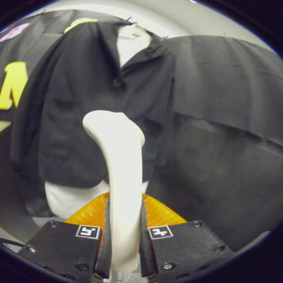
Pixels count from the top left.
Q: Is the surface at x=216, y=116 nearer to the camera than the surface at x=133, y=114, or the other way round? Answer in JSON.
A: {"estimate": "surface at x=133, y=114"}
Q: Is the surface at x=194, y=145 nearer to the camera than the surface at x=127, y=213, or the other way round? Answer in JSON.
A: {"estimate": "surface at x=127, y=213"}
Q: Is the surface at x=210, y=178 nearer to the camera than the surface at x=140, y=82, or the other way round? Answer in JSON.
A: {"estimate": "surface at x=140, y=82"}
